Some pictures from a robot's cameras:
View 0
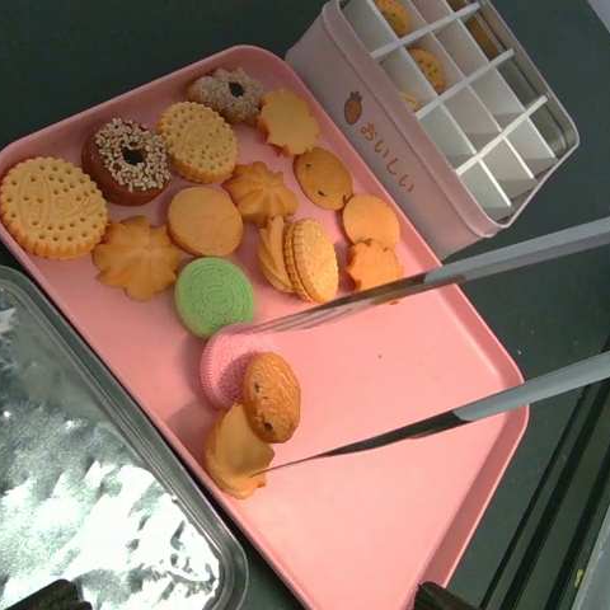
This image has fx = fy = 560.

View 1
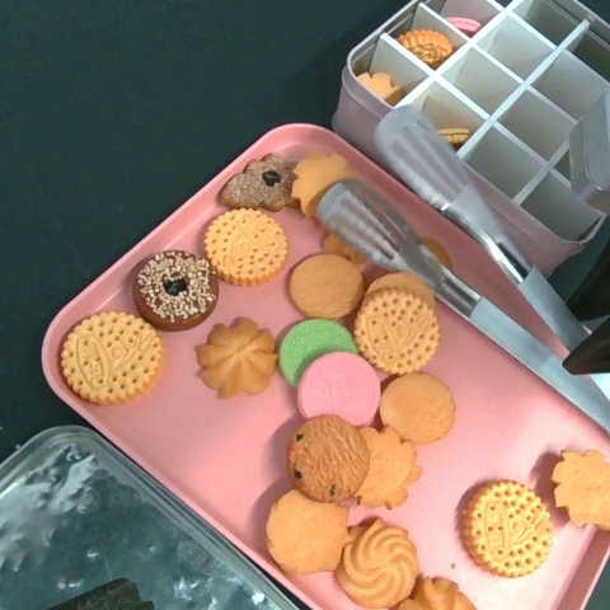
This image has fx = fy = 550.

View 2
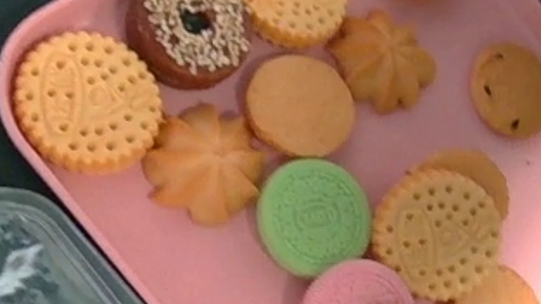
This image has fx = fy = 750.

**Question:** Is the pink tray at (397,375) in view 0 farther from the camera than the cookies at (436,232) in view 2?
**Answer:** yes

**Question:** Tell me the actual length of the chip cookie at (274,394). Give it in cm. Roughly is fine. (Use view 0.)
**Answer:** about 4 cm

